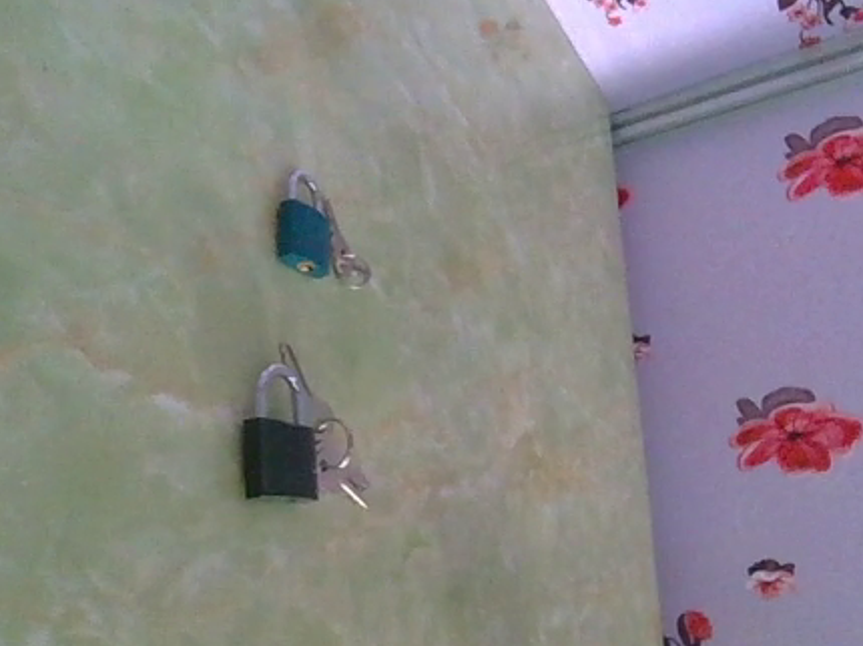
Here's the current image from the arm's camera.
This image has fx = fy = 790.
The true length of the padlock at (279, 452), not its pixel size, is 5 cm.
